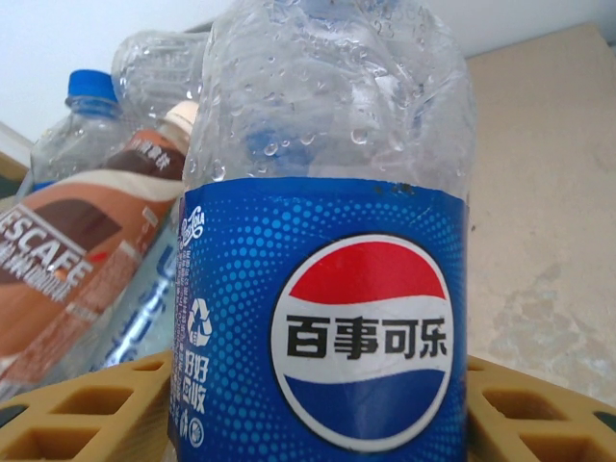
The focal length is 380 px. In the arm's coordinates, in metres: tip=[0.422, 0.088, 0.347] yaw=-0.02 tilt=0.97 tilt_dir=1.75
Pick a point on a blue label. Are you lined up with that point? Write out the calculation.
Blue label: pixel (322, 318)
Where the gripper would land if lowered vertically: (308, 365)
Gap right in the picture ≈ 0.015 m
Gap up in the picture ≈ 0.001 m
Picture right, in the arm's axes = (cos(yaw), sin(yaw)) = (cos(-0.02), sin(-0.02)) = (1.000, -0.020)
Picture up, in the arm's axes = (-sin(yaw), cos(yaw)) = (0.020, 1.000)
Move = gap right * picture right + gap up * picture up = 0.015 * (1.000, -0.020) + 0.001 * (0.020, 1.000) = (0.015, 0.001) m
Goal = tip + move = (0.422, 0.088) + (0.015, 0.001) = (0.437, 0.089) m
Length of the move = sqrt(0.015^2 + 0.001^2) = 0.015 m
Lined up (within 0.02 m)? 0.015 < 0.02, so yes
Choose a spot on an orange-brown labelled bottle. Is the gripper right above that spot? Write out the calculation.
Orange-brown labelled bottle: pixel (67, 269)
Where the gripper would land if lowered vertically: (308, 365)
Gap right in the picture ≈ -0.101 m
Gap up in the picture ≈ 0.040 m
Picture right, in the arm's axes = (cos(yaw), sin(yaw)) = (cos(-0.02), sin(-0.02)) = (1.000, -0.020)
Picture up, in the arm's axes = (-sin(yaw), cos(yaw)) = (0.020, 1.000)
Move = gap right * picture right + gap up * picture up = -0.101 * (1.000, -0.020) + 0.040 * (0.020, 1.000) = (-0.100, 0.042) m
Goal = tip + move = (0.422, 0.088) + (-0.100, 0.042) = (0.322, 0.130) m
Length of the move = sqrt((-0.100)^2 + 0.042^2) = 0.108 m
Lined up (within 0.02 m)? 0.108 >= 0.02, so no
